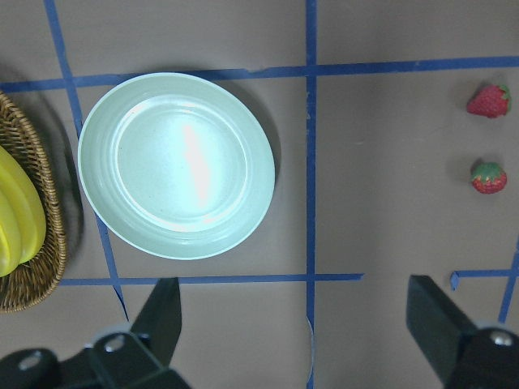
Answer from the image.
### To pick up the plate near column 175, row 158, how wide is it across (inches)?
The estimated width of the plate near column 175, row 158 is 7.7 inches.

### what depth is the strawberry near column 489, row 176 at
I need it in inches.
By my estimate, the strawberry near column 489, row 176 is 14.6 inches from the camera.

